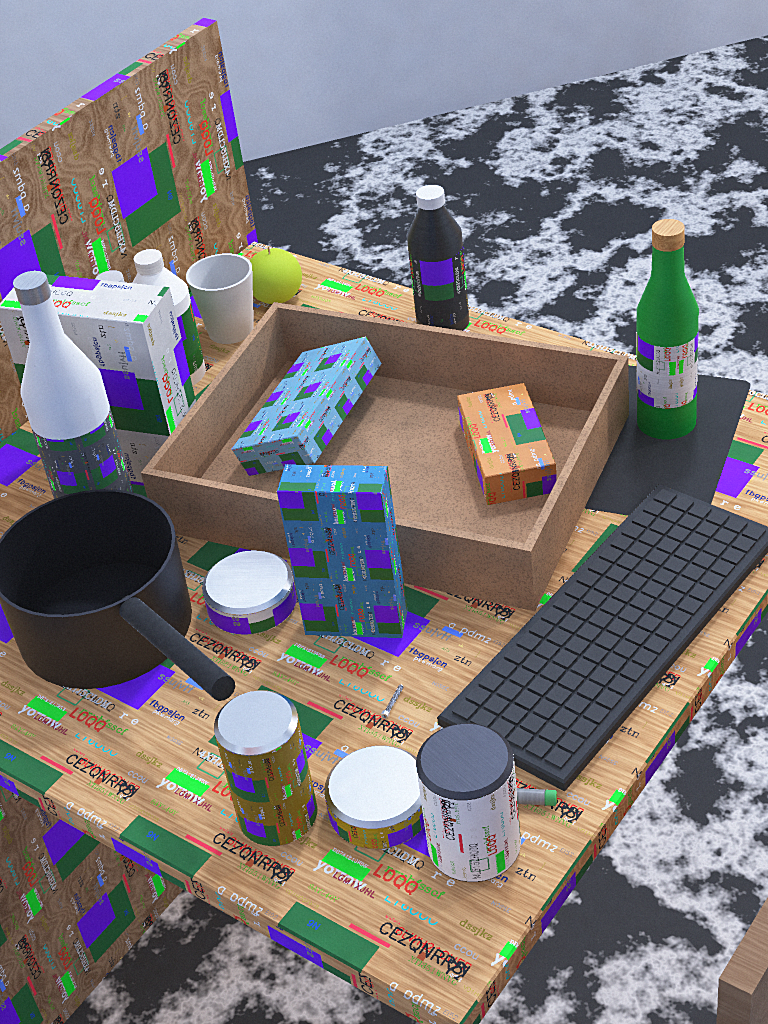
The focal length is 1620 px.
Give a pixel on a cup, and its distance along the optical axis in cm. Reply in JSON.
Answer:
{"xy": [223, 296], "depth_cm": 180.2}

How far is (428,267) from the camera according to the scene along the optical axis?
1760mm

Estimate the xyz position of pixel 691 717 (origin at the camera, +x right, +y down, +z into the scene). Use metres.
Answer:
(0.265, 0.177, 1.398)

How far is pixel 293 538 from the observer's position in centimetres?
140.9

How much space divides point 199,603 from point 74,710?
162mm

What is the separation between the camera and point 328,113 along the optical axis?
13.081ft

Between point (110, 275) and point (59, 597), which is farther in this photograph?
point (110, 275)

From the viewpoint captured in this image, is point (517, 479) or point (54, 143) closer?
point (517, 479)

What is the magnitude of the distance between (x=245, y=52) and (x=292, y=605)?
2612mm

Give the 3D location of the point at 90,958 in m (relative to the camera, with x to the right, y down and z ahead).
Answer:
(-0.405, 0.616, 2.234)

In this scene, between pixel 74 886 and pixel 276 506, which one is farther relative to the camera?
pixel 74 886

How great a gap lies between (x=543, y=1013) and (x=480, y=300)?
1696 mm

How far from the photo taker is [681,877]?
2300 millimetres

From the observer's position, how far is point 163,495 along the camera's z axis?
1.584 meters

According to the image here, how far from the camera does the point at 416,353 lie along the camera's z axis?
5.674ft

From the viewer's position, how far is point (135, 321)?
1.530 metres

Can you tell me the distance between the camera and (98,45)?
12.192ft

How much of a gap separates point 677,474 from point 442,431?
0.249 metres
